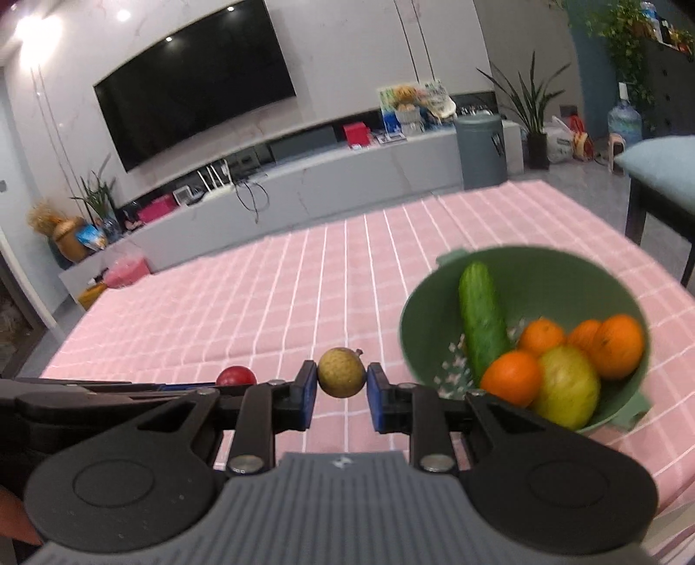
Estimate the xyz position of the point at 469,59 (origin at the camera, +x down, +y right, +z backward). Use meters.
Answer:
(-1.454, 0.802, -1.550)

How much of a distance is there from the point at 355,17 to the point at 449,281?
1.972 meters

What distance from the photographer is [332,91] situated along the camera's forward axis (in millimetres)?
1722

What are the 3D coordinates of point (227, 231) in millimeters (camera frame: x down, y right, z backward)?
(-367, -717, -1930)

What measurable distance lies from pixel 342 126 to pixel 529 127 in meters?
1.211

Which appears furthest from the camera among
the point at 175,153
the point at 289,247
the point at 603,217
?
the point at 175,153

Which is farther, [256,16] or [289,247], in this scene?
[256,16]

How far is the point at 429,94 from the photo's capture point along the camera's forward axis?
1.662m

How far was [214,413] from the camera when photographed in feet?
0.270

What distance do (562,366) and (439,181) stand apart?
1.756 metres

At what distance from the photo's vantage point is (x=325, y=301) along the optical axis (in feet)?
1.420

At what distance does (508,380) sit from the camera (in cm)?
17.9

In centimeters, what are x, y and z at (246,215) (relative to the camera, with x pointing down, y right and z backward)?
(-45.1, -58.0, -187.2)

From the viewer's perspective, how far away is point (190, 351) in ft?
1.386

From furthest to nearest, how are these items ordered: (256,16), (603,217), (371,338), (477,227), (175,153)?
1. (175,153)
2. (256,16)
3. (603,217)
4. (477,227)
5. (371,338)

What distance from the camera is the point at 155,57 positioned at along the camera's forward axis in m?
1.403

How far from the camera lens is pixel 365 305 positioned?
1.322ft

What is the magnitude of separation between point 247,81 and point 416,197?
4.021 feet

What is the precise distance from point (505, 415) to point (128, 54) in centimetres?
259.3

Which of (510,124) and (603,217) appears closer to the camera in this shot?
(603,217)

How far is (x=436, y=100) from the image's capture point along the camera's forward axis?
1663 mm

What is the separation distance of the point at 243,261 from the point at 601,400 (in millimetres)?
603
